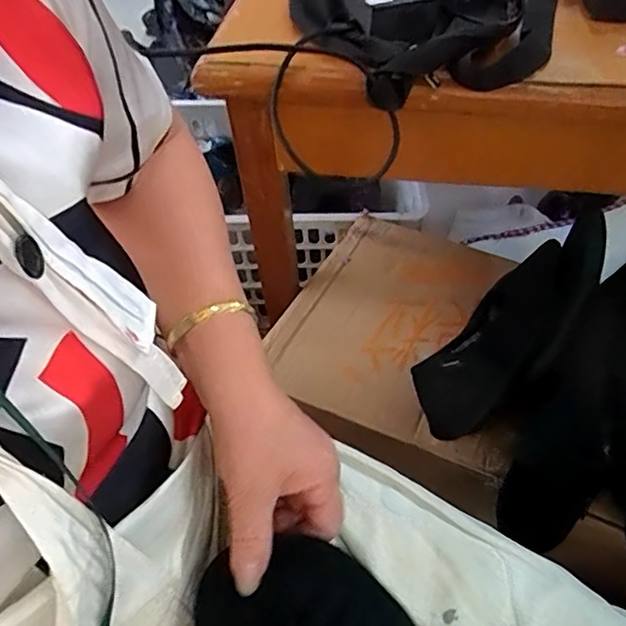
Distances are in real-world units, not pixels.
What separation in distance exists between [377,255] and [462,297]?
0.133 meters

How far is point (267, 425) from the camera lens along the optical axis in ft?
1.089

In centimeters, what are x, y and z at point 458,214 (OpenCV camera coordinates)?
(32.7, -21.9, 121.1)

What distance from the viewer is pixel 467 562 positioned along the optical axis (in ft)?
1.179

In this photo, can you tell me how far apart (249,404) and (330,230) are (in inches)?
22.72

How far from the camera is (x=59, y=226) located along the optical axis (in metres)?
0.214

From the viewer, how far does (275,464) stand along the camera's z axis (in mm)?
325

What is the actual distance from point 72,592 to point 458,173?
1.524ft

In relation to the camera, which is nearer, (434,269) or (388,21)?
(388,21)

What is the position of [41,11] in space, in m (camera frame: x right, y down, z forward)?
(-0.096, -0.108, 0.215)

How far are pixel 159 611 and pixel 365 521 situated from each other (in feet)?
0.460

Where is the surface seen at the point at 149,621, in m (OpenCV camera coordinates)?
(-0.089, 0.171, 0.308)

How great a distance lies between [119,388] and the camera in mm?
244

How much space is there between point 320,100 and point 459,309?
11.77 inches

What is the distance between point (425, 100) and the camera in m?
0.483

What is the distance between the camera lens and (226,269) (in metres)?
0.376

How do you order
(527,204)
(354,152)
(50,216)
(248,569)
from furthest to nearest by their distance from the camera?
(527,204) → (354,152) → (248,569) → (50,216)

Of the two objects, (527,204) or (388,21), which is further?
(527,204)

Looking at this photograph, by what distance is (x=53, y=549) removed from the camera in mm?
213

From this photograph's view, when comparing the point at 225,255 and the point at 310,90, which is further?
the point at 310,90

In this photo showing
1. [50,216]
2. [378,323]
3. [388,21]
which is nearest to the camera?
[50,216]

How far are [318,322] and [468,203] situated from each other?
656mm

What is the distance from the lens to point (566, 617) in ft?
1.095
